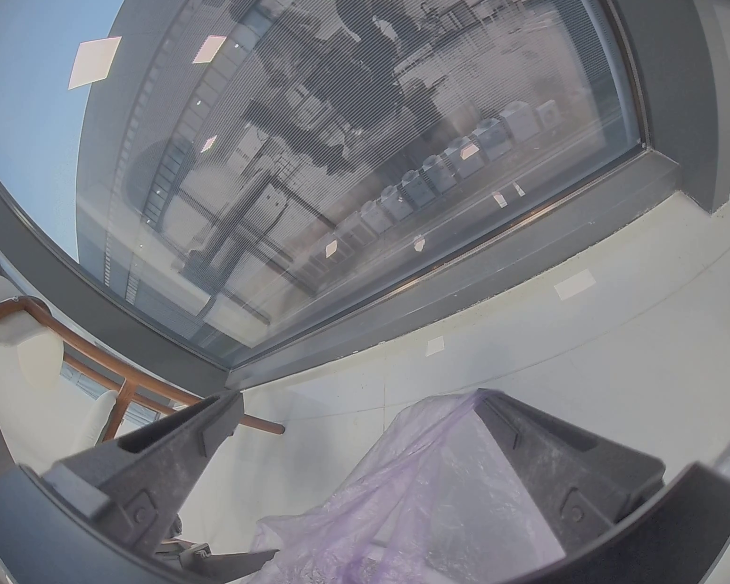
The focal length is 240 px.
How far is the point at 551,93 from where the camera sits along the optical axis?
0.229 meters

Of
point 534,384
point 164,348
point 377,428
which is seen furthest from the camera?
point 164,348

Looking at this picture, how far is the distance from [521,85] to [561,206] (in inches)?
8.06

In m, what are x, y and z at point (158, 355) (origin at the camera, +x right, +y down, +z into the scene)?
(-0.745, 0.243, 0.704)

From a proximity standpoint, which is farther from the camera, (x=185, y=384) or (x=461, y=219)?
(x=185, y=384)

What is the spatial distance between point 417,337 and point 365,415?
18.0 centimetres

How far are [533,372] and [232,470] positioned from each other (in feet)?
2.693

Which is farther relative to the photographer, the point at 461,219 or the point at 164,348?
the point at 164,348

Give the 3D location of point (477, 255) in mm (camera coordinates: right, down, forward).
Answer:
(203, -63, 412)

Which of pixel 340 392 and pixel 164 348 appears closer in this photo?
pixel 340 392

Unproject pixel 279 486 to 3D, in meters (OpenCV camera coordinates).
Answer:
(-0.190, 0.443, 0.453)

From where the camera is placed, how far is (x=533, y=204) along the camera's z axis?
365 millimetres

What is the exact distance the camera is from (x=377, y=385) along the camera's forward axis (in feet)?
1.527

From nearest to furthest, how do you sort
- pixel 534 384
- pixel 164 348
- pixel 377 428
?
pixel 534 384 < pixel 377 428 < pixel 164 348

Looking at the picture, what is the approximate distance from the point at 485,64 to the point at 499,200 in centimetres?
21.8

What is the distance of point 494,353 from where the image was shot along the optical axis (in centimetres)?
34.6

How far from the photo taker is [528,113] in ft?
0.850

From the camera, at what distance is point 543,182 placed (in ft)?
1.090

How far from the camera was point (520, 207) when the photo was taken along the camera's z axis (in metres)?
0.373

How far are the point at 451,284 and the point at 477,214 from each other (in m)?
0.133

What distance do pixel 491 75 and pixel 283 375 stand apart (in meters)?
0.824

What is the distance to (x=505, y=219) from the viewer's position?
39.5cm

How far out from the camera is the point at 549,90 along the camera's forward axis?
0.227 m
